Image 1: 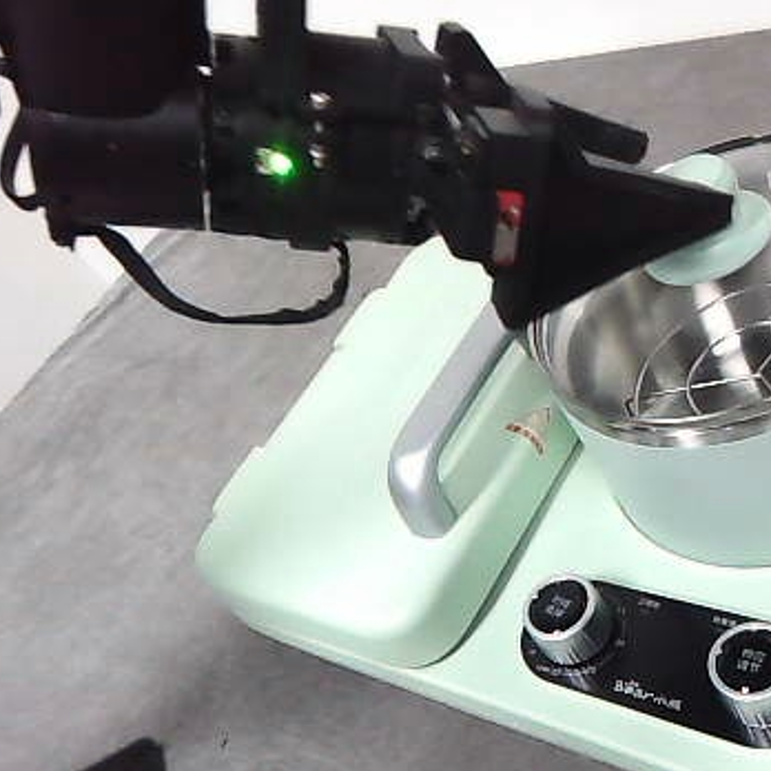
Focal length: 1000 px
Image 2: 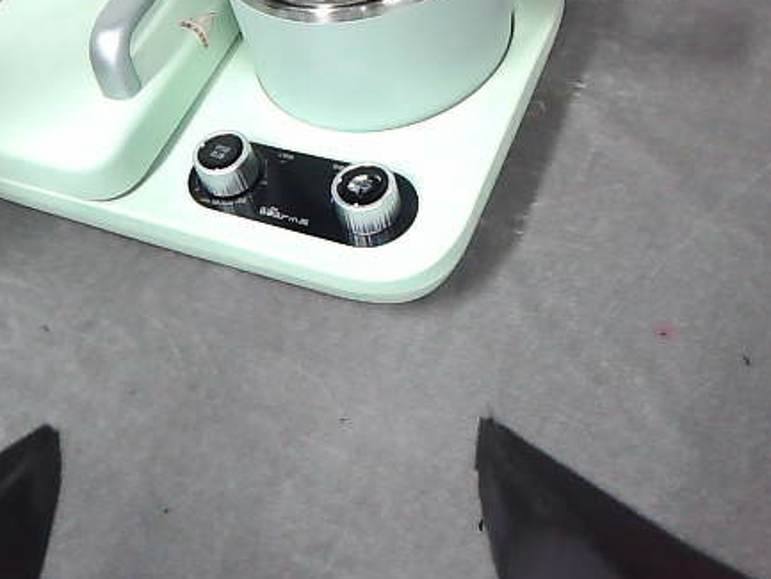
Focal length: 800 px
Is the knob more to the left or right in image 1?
Right
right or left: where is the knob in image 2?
Left
